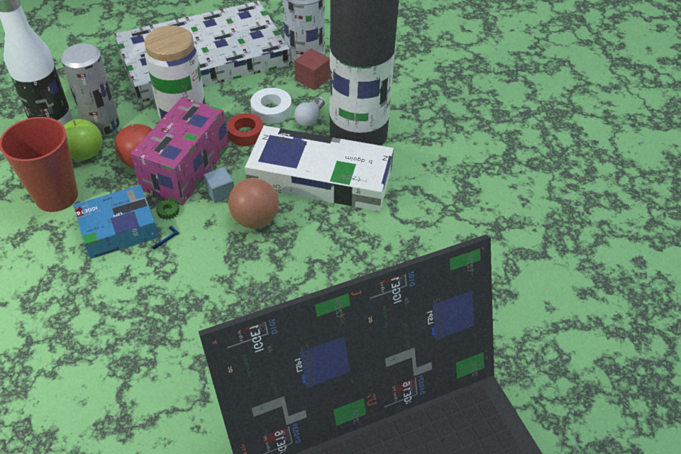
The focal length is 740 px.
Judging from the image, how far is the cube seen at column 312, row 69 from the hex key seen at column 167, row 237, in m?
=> 0.365 m
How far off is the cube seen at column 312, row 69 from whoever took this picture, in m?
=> 1.147 m
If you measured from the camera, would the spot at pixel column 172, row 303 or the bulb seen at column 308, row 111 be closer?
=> The spot at pixel column 172, row 303
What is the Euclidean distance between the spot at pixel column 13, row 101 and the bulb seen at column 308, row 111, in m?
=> 0.467 m
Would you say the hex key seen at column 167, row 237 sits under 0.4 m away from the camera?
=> No
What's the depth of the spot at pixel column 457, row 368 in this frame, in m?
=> 0.810 m
